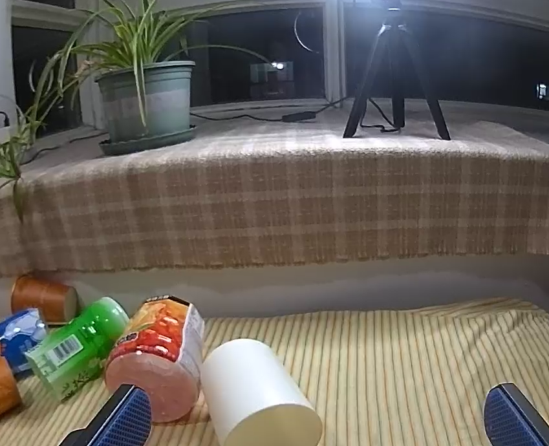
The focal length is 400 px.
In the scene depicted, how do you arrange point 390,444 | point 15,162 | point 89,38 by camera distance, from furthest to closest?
1. point 89,38
2. point 15,162
3. point 390,444

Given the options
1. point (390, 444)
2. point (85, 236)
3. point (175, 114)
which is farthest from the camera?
point (175, 114)

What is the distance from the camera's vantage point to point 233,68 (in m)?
1.14

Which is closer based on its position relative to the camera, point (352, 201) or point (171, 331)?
point (171, 331)

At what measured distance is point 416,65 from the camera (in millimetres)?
446

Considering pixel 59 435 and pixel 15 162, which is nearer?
pixel 59 435

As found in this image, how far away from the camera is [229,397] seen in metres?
0.26

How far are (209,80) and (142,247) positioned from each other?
836mm

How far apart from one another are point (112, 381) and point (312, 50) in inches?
41.44

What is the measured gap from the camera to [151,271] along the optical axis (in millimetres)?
477

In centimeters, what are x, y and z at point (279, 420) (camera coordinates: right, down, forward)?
(0.1, 12.9, 23.9)

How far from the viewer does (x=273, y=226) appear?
44.4 cm

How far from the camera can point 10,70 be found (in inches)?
26.76

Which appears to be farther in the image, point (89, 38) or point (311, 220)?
point (89, 38)

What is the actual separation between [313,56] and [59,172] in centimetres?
86.3

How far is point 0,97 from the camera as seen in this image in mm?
659

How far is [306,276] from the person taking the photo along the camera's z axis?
1.527 ft

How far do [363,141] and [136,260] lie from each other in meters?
0.31

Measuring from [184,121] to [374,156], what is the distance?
0.29 metres

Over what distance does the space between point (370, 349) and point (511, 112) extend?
3.439 feet

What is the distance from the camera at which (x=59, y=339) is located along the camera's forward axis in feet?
1.14

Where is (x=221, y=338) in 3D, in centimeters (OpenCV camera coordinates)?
(-6.1, 12.8, 43.1)

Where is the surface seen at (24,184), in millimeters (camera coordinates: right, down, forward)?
(-331, -60, 451)
